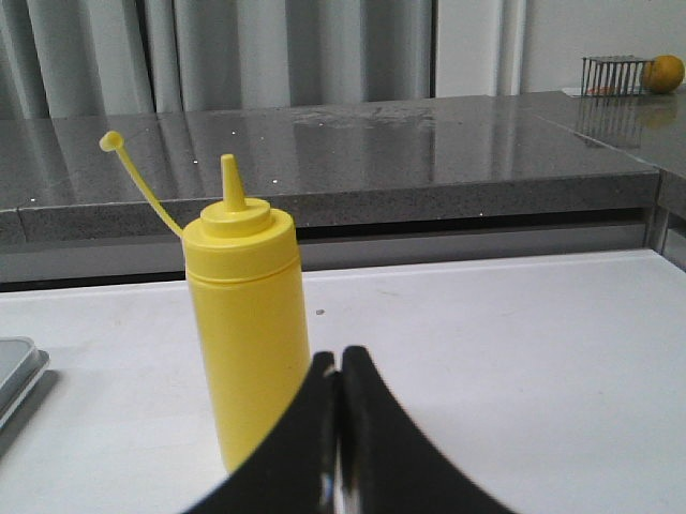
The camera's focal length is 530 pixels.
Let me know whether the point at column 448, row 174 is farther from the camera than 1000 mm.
No.

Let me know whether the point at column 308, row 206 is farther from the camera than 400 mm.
Yes.

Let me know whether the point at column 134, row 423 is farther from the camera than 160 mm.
Yes.

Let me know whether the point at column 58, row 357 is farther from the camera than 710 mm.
No.

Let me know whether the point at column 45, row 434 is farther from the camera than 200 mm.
Yes.

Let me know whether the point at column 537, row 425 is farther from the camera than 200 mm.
Yes.

